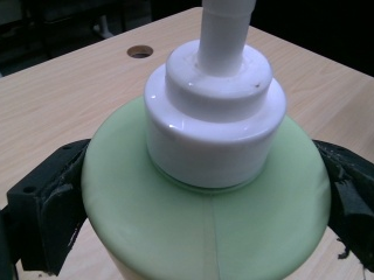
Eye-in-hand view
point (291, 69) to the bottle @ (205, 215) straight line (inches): 17.7
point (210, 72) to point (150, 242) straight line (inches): 1.7
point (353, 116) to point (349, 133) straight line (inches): 1.6
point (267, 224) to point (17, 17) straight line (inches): 69.6
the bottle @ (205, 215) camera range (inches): 2.7
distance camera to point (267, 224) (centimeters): 6.9
